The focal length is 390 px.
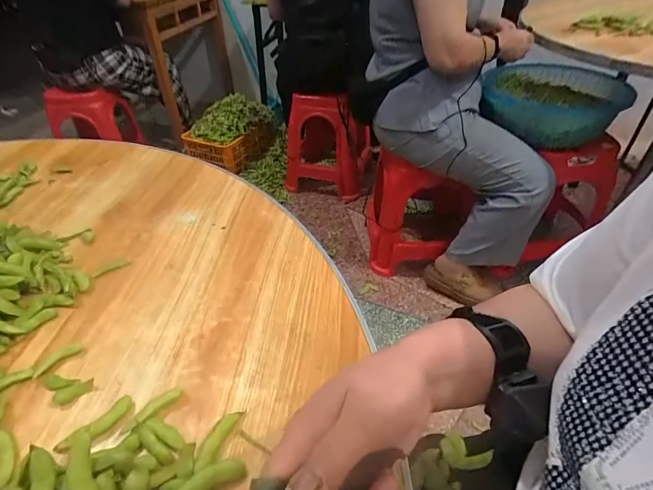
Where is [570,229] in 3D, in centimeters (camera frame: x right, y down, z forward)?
(100.6, -6.1, 166.5)

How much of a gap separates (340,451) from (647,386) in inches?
6.36

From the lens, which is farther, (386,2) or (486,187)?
(486,187)

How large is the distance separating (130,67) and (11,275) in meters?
1.561

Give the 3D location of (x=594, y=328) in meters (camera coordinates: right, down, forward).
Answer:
(0.172, 0.054, 0.257)

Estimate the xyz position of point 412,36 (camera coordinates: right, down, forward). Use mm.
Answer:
(216, -527, 1020)

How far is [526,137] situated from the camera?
1210mm

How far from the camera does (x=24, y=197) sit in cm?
53.5

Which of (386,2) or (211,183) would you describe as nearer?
(211,183)

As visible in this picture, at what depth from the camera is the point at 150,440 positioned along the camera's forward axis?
278 millimetres

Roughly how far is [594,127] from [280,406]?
133.8cm

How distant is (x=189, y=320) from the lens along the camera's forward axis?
374 mm

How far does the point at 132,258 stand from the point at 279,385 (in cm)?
24.3

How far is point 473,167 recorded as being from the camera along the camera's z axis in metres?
1.071

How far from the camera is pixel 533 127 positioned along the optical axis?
121.6 cm

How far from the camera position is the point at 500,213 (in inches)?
43.34

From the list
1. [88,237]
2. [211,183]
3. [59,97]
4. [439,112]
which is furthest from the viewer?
[59,97]

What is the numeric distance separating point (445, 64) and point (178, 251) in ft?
2.847

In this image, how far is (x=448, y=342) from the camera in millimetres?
279

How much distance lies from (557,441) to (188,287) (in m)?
0.344

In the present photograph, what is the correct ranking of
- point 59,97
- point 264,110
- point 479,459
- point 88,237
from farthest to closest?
1. point 264,110
2. point 59,97
3. point 88,237
4. point 479,459

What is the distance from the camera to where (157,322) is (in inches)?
14.62
